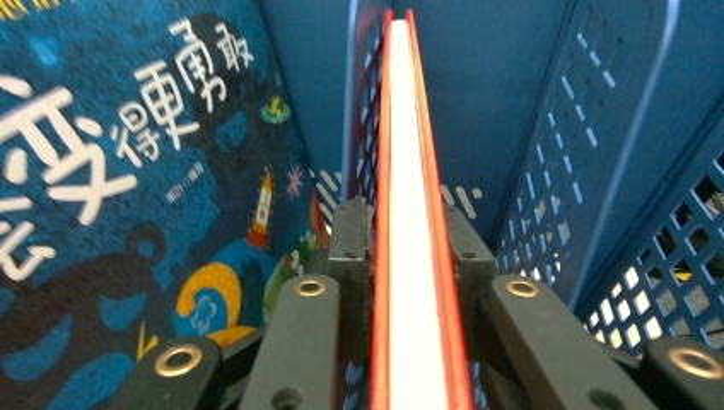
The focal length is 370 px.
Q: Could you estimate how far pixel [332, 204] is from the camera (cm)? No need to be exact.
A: about 28 centimeters
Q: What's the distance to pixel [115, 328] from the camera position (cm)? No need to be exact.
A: about 12 centimeters
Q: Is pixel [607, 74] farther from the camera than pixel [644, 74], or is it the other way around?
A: pixel [607, 74]
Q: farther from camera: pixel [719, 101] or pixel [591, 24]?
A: pixel [719, 101]
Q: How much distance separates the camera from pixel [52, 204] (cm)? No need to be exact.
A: about 10 centimeters
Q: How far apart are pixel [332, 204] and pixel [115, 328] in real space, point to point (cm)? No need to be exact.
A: about 17 centimeters
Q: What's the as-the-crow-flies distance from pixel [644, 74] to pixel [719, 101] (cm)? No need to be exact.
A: about 12 centimeters
